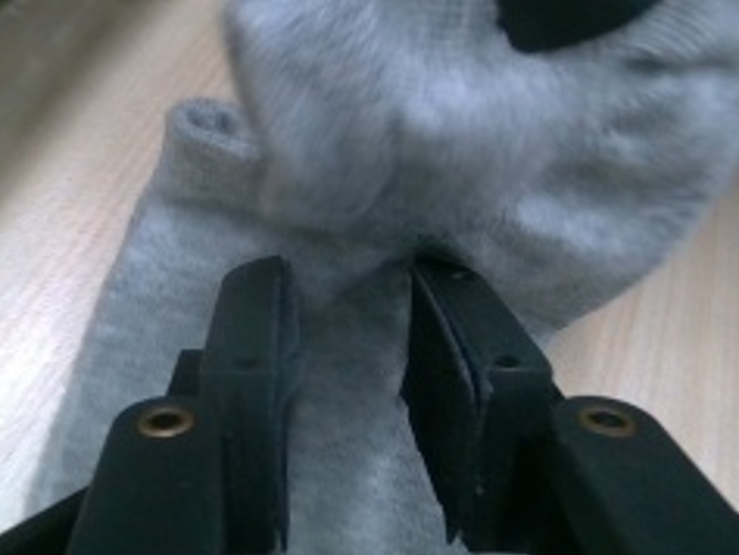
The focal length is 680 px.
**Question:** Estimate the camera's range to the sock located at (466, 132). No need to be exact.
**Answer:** 8 cm.

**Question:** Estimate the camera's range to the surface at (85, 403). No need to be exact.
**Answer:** 10 cm.

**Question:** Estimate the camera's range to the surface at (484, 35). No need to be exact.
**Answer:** 7 cm.

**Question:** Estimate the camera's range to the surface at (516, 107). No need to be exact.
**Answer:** 8 cm.

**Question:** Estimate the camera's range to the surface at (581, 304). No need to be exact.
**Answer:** 10 cm.

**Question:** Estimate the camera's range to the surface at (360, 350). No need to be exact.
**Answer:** 10 cm.

